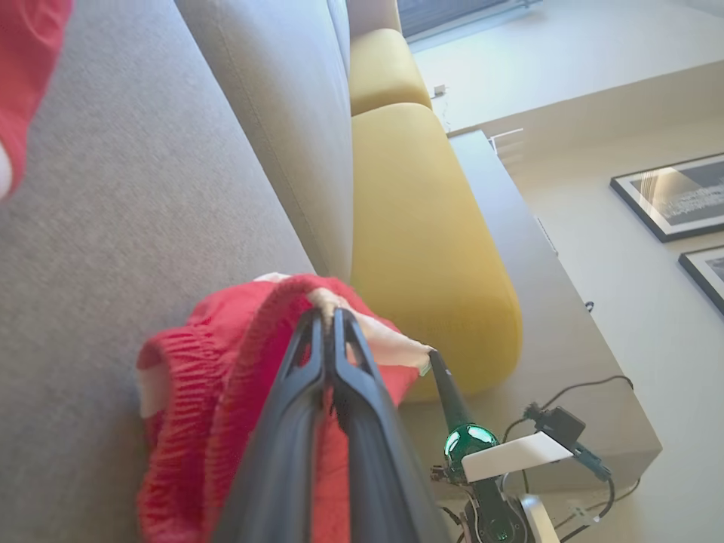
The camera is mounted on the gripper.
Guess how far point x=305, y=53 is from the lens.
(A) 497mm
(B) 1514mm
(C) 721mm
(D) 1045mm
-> C
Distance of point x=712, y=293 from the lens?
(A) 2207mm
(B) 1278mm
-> B
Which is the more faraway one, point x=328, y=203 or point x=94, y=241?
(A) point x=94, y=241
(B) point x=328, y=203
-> B
